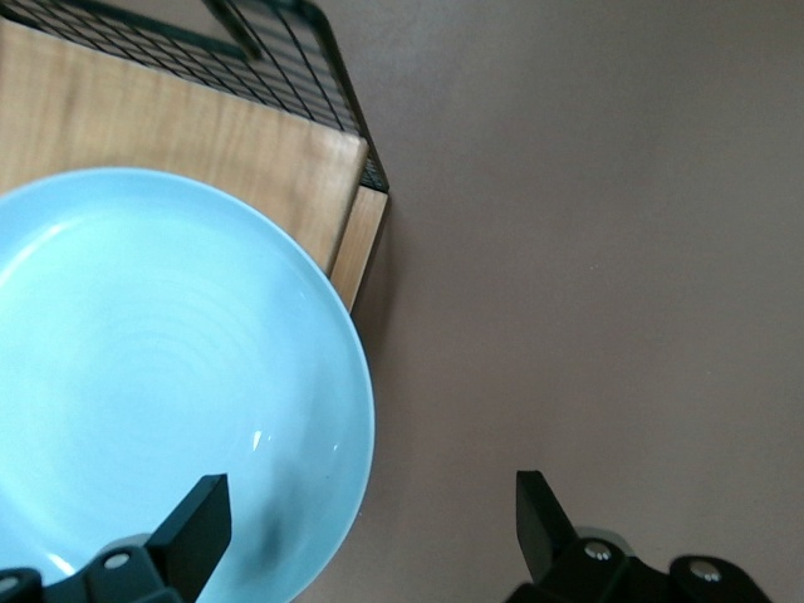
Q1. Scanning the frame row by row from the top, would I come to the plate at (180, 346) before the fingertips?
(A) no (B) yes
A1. (B)

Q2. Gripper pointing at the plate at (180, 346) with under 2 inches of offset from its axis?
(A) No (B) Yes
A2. (A)

